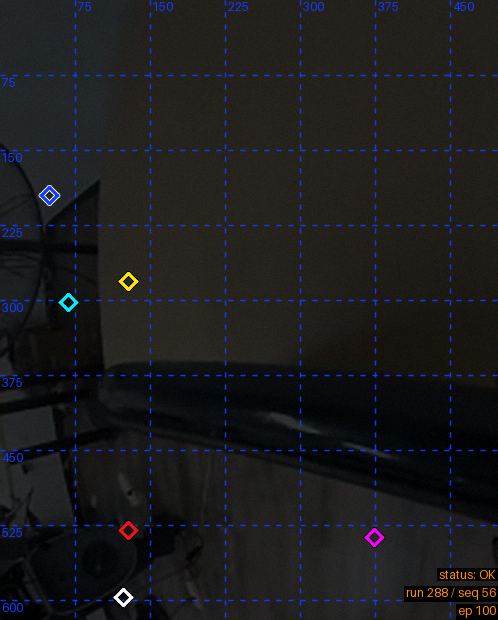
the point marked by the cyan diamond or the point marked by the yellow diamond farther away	the point marked by the cyan diamond
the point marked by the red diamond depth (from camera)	2.32 meters
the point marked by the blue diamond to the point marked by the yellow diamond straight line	2.31 meters
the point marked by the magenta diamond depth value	1.00 meters
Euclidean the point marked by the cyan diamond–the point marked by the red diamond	1.76 meters
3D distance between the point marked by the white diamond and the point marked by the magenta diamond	2.83 meters
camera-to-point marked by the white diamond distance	2.54 meters
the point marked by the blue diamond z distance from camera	2.44 meters
